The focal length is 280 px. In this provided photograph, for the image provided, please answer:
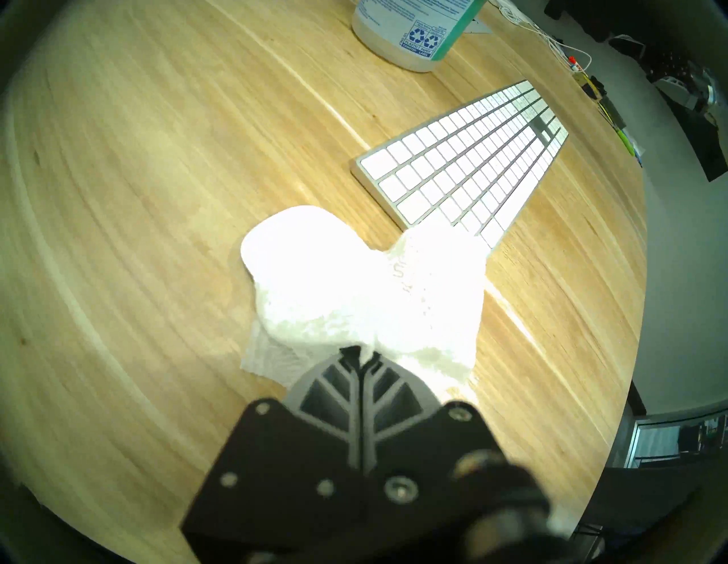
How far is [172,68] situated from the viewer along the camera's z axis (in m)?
0.154

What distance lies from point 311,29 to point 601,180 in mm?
488

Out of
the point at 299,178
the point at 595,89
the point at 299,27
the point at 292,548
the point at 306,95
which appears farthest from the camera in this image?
the point at 595,89

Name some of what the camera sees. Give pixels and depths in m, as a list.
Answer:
- crumpled white wipe (433, 282): 0.145 m
- white mouse (292, 244): 0.141 m
- slim white keyboard (472, 164): 0.230 m

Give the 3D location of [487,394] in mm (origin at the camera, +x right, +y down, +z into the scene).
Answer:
(82, 75, 173)

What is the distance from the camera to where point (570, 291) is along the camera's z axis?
0.248 meters

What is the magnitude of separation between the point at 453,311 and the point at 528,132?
30.1 cm

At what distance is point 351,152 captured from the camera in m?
0.190

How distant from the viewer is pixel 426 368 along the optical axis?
0.432 feet

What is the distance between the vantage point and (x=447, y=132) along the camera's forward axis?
0.229 meters

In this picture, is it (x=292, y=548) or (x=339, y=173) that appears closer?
(x=292, y=548)

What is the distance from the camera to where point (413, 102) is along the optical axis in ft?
0.783

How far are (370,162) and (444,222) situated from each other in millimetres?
66

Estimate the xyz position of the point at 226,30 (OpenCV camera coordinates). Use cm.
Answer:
(-11.0, -20.2, 18.2)

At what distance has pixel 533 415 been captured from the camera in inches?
7.25

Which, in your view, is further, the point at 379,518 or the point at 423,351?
the point at 423,351

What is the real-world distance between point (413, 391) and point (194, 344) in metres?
0.098

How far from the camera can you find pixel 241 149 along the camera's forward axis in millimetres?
157
